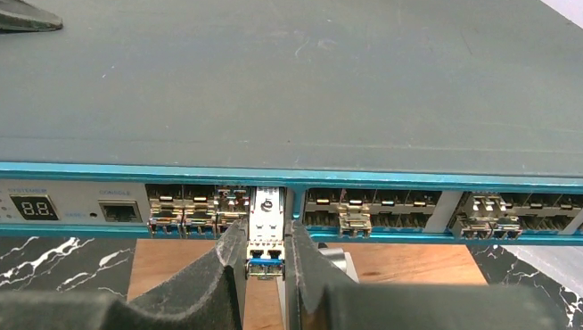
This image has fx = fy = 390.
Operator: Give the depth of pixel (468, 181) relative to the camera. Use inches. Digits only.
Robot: 6.2
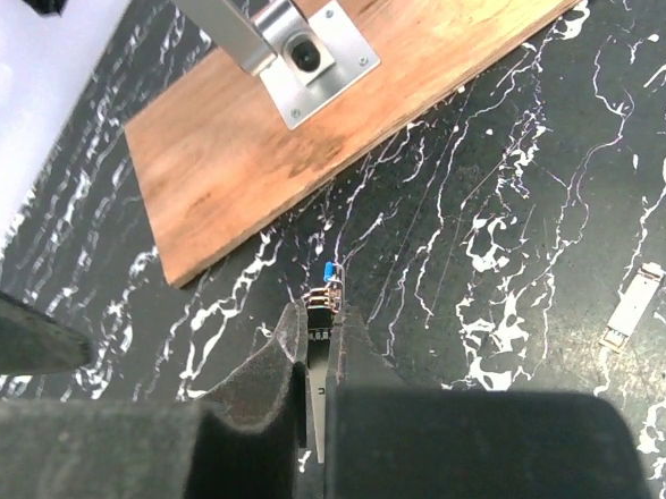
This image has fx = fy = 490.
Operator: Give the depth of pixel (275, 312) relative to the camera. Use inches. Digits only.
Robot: 16.1
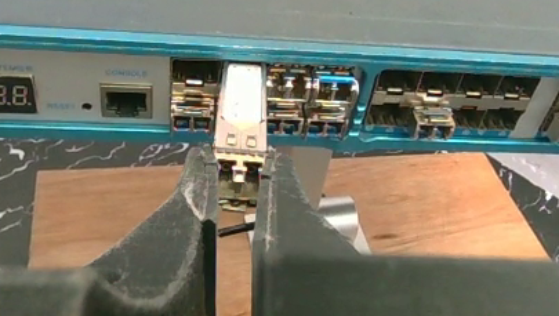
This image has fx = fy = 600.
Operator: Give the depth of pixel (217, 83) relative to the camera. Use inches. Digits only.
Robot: 7.4
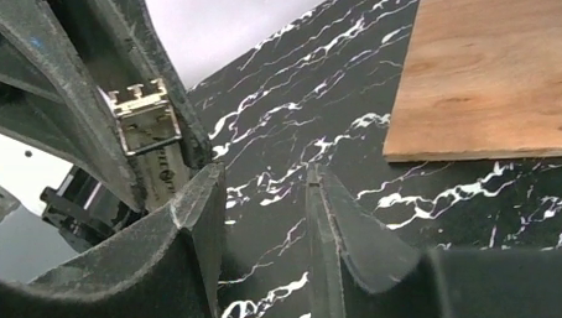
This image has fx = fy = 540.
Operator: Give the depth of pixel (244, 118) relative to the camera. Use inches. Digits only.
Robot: 25.9
